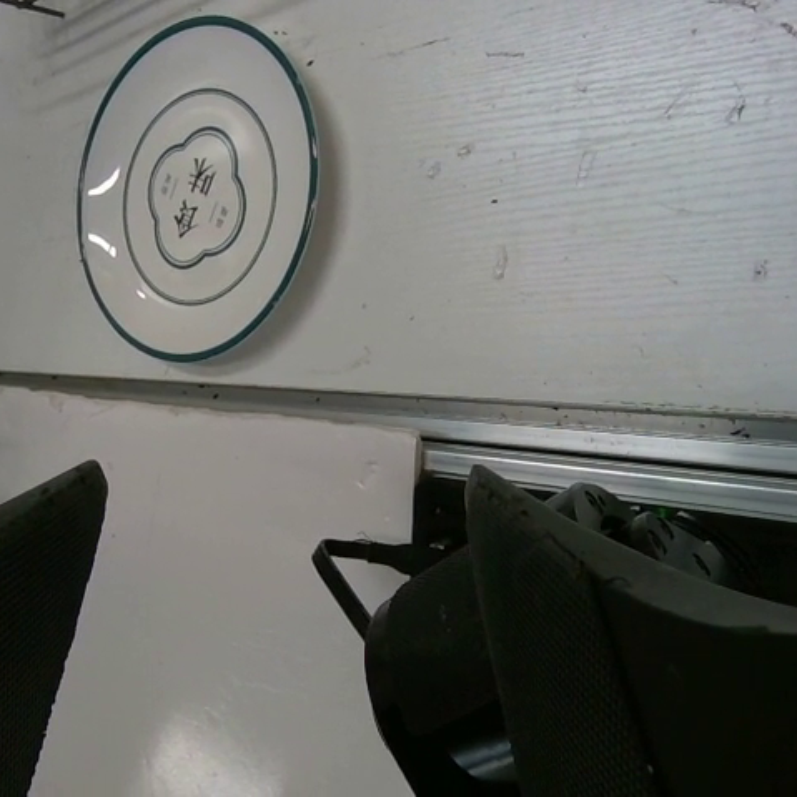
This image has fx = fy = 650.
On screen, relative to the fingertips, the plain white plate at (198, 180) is higher.
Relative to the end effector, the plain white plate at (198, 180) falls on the left.
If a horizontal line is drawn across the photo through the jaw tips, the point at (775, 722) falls below it.
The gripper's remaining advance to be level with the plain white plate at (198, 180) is 24.4 centimeters.
